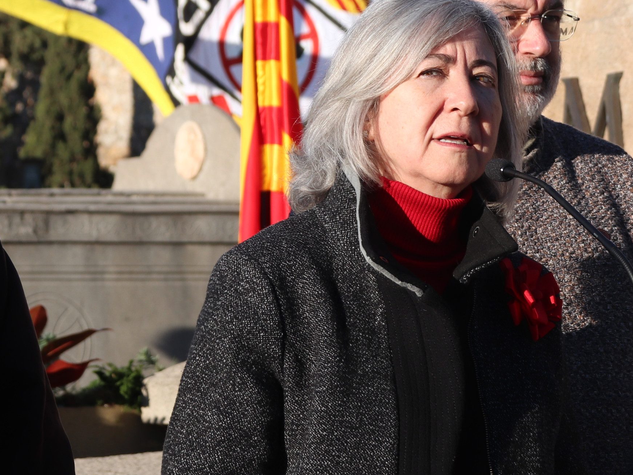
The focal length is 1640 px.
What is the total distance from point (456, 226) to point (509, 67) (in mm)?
232

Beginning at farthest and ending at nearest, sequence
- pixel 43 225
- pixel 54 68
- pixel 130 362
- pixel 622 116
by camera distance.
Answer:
1. pixel 54 68
2. pixel 43 225
3. pixel 130 362
4. pixel 622 116

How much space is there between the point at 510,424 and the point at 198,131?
8231 millimetres

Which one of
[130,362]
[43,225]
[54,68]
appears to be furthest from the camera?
[54,68]

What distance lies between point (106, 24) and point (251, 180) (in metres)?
3.78

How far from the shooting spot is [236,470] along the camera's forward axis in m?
1.97

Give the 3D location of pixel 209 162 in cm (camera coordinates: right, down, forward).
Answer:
(-66, -46, 1012)

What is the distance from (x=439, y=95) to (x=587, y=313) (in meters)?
0.53

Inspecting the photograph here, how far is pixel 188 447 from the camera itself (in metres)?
1.99

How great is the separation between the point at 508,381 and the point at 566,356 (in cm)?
43

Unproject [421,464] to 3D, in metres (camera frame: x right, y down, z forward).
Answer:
(0.13, 0.27, 1.97)

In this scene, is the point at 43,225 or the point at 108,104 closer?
the point at 43,225

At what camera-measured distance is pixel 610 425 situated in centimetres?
244

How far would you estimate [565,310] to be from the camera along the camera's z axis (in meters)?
2.47

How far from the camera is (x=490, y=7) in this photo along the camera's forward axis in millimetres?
2388

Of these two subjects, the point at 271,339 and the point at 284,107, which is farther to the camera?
the point at 284,107

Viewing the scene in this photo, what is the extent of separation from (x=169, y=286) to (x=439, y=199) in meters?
5.90

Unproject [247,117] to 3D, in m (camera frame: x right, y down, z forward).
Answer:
(-0.22, -0.38, 5.19)

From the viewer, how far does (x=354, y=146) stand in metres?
2.13

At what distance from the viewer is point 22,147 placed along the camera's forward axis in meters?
29.5

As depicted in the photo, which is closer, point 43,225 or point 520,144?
point 520,144

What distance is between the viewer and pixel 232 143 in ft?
32.6

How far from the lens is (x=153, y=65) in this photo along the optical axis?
8.62 m
